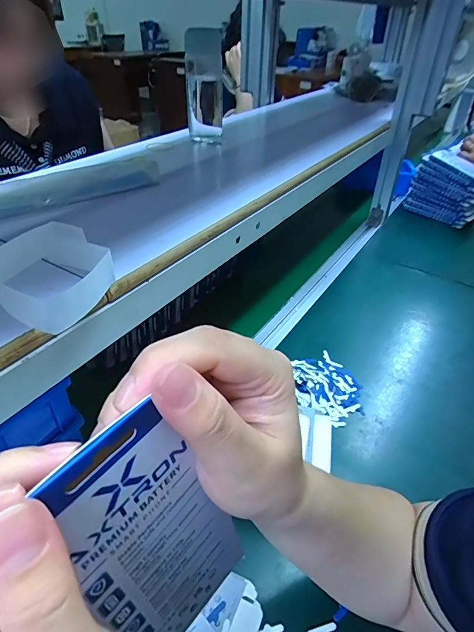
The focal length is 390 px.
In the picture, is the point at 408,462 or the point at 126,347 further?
the point at 126,347

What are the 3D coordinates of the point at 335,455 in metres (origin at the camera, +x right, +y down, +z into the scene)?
(0.119, 0.167, 0.470)

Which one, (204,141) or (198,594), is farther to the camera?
(204,141)

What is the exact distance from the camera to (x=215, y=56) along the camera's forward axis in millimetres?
630

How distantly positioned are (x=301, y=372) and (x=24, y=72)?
0.751 m

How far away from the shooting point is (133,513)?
14.6cm

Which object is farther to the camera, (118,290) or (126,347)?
(126,347)

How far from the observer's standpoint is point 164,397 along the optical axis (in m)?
0.129

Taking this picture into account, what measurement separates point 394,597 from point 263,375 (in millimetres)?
245

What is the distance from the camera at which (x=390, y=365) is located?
586mm

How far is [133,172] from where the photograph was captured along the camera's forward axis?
0.500 m

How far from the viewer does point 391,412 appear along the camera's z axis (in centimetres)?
51.9

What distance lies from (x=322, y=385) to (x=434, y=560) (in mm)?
281

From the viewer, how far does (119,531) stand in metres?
0.143

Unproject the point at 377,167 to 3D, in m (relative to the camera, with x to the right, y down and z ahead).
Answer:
(0.340, -0.357, 0.946)

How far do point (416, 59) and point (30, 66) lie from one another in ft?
2.511

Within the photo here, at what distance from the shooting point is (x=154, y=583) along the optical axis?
169mm

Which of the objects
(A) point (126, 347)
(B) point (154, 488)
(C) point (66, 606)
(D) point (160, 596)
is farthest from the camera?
(A) point (126, 347)

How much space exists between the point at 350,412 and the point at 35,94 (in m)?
0.864

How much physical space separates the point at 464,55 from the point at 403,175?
67.8 centimetres

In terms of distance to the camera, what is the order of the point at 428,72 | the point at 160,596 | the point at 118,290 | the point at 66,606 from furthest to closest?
the point at 428,72 > the point at 118,290 > the point at 160,596 > the point at 66,606

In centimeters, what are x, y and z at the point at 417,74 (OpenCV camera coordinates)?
(36.5, -48.8, 79.2)

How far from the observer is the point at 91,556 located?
0.445 ft
